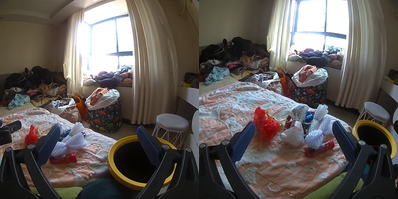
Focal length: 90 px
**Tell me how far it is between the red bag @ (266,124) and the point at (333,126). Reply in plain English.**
Close to 20.4 centimetres.

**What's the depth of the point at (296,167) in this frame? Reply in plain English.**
19.9 centimetres, roughly.

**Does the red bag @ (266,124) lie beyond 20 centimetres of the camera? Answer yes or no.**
yes

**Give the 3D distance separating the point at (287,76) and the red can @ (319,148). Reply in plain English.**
They're about 166.8 centimetres apart.

